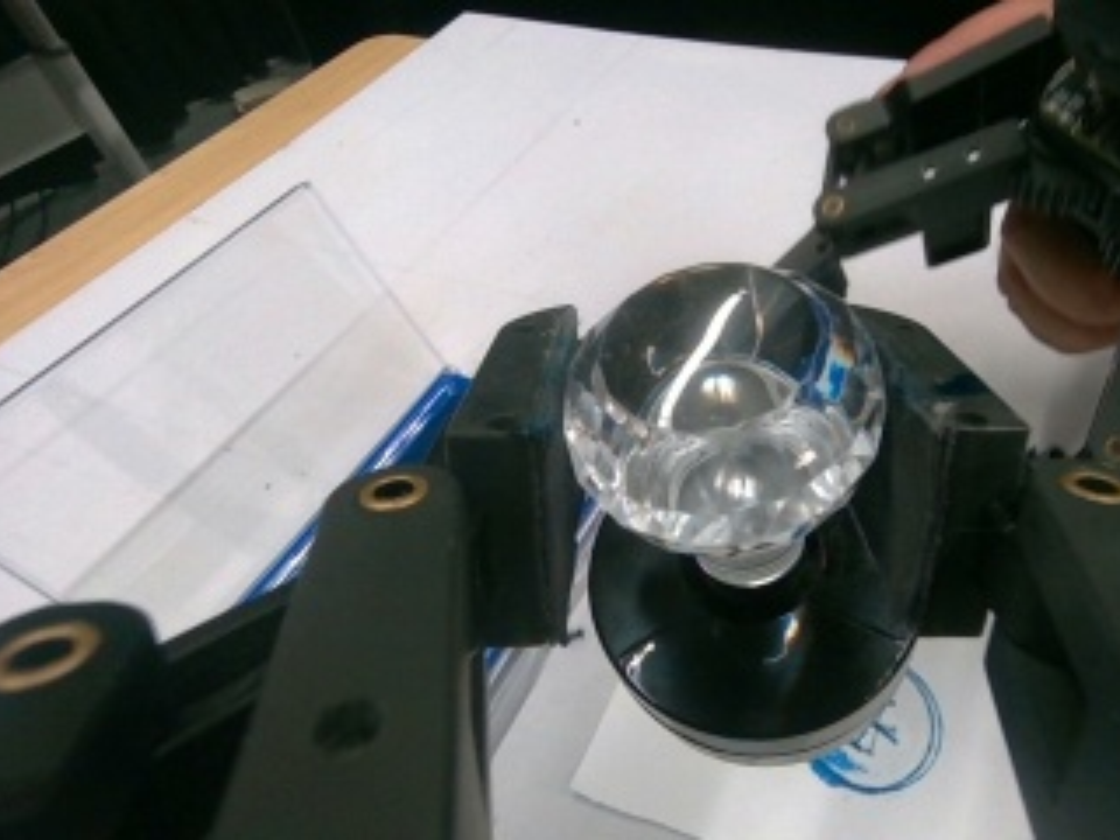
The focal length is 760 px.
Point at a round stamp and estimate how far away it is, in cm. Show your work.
Pixel: (883, 761)
Opposite edges: (846, 790), (937, 703)
Size in pixels = √((937 − 846)² + (790 − 703)²) = 126 px
Actual size ≈ 3.6 cm
Distance = focal length × actual size / size in pixels = 760 × 3.6 / 126 = 21.7 cm
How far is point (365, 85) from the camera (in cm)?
52.9
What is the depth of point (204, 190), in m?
0.453
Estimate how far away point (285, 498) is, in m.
0.279
